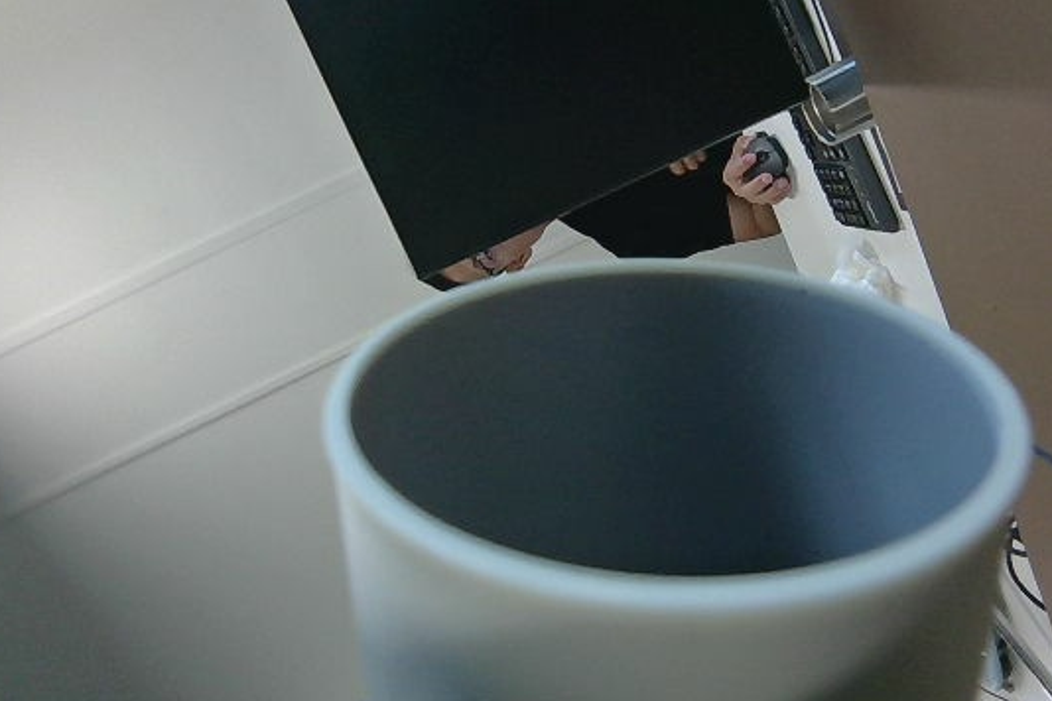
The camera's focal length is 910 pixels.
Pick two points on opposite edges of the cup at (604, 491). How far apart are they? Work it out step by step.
Actual span ≈ 7.9 cm
Endpoints: (337, 491), (1019, 491)
Span in the image = 1019 − 337 = 682 px
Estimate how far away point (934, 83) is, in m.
0.56
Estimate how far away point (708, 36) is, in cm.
67.2
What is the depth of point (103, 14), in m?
2.27
